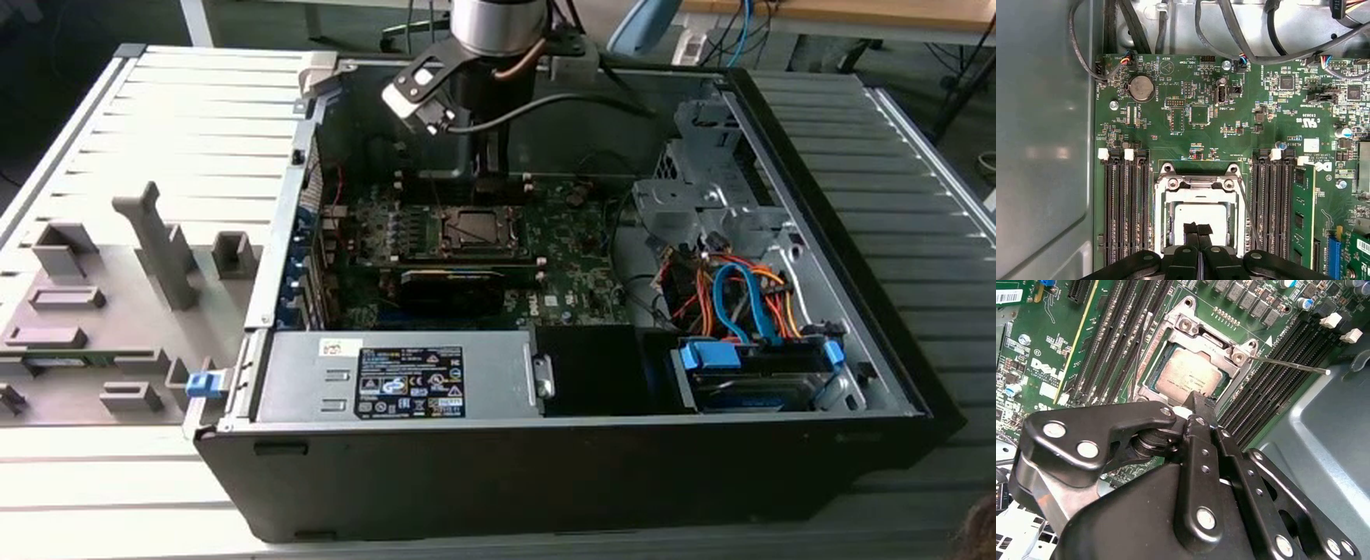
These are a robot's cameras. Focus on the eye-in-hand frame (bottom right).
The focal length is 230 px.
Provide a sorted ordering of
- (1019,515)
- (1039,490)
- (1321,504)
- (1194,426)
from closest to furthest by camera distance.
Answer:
(1039,490), (1194,426), (1321,504), (1019,515)

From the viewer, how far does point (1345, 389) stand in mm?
166

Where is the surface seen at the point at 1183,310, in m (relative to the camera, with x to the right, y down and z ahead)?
(0.000, -0.075, 0.159)

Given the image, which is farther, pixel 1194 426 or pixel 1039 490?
pixel 1194 426

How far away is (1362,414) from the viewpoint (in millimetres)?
146

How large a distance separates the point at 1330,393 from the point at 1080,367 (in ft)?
0.632

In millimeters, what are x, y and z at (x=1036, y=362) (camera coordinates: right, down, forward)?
(-115, -44, 179)

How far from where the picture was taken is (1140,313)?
161mm

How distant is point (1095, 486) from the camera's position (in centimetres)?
7.1

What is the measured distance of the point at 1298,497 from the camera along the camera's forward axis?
10.1cm

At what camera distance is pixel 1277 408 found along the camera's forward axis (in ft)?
0.646

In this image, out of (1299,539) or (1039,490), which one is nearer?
(1039,490)

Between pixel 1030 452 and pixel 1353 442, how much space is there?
0.554ft

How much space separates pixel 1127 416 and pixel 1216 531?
2.15 inches

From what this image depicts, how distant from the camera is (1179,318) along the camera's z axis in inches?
6.29

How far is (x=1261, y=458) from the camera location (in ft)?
0.397

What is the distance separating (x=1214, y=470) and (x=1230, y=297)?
12.1 cm

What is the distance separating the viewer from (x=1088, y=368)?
17.8 cm

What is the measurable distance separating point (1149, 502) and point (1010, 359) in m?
0.180

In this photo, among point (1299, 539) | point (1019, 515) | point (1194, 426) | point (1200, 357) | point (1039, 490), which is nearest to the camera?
point (1039, 490)

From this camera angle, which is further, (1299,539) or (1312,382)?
(1312,382)

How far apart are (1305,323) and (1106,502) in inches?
6.83

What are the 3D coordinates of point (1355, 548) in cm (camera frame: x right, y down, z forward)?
(6.5, 4.9, 8.6)
